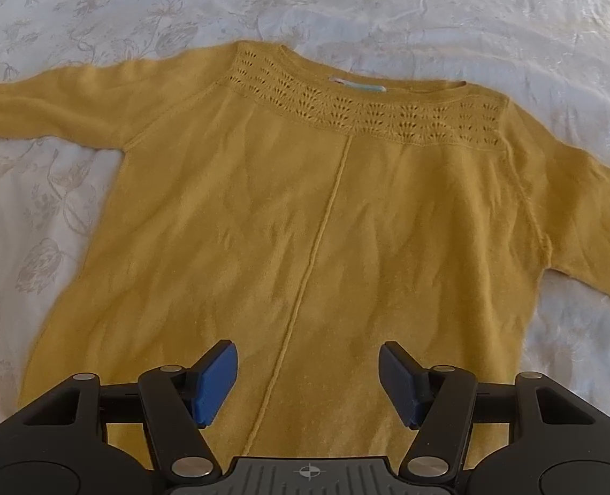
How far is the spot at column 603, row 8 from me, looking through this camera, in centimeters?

47.9 cm

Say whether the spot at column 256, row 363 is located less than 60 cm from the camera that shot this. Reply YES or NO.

YES

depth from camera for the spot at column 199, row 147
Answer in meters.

0.369 m

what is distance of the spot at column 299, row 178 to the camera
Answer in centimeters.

34.9 cm

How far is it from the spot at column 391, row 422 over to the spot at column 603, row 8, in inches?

30.9 in

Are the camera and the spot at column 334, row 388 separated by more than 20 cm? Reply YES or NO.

YES

